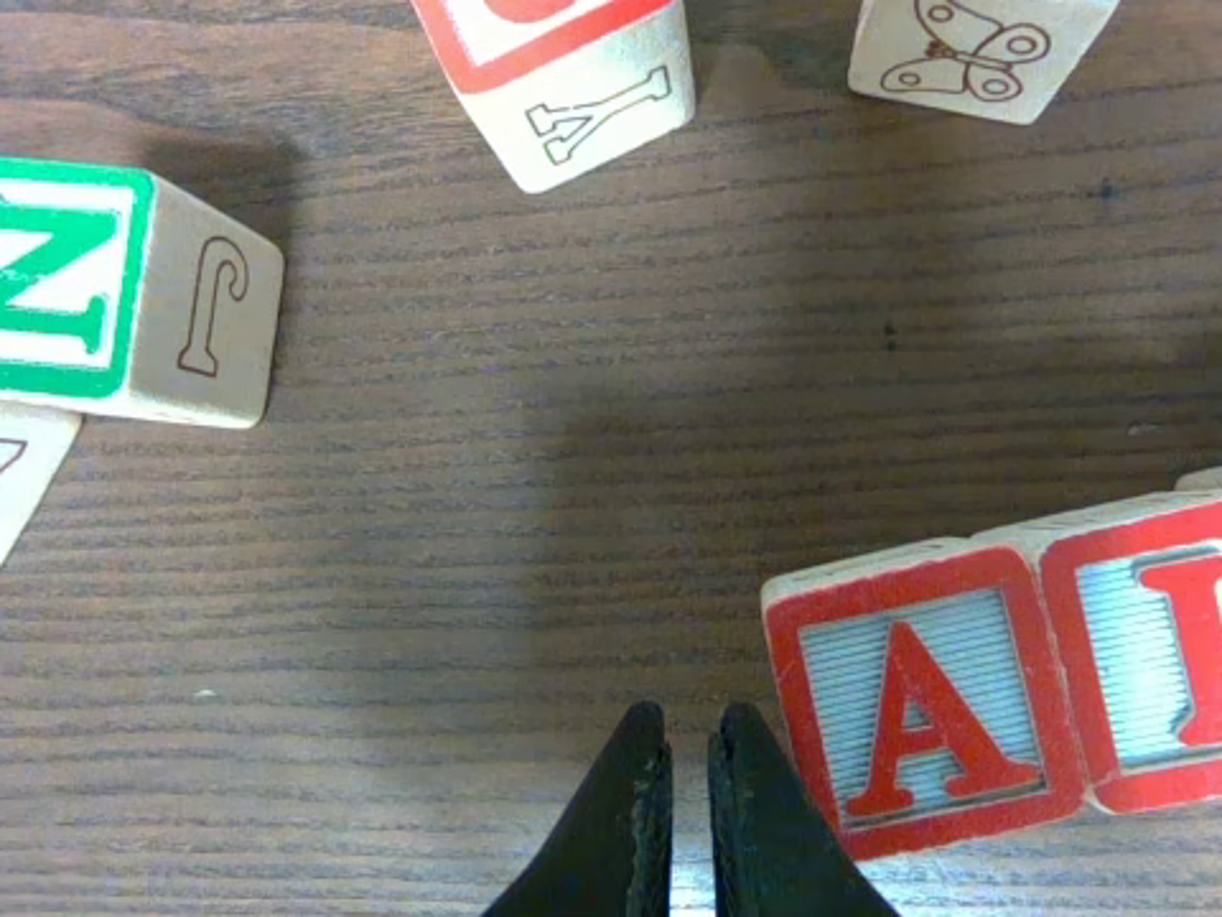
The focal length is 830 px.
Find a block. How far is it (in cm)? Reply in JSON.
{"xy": [98, 284], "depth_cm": 10.0}
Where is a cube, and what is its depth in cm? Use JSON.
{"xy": [917, 673], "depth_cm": 9.0}
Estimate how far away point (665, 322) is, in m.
0.125
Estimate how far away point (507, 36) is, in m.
0.098
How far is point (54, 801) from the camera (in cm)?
12.7
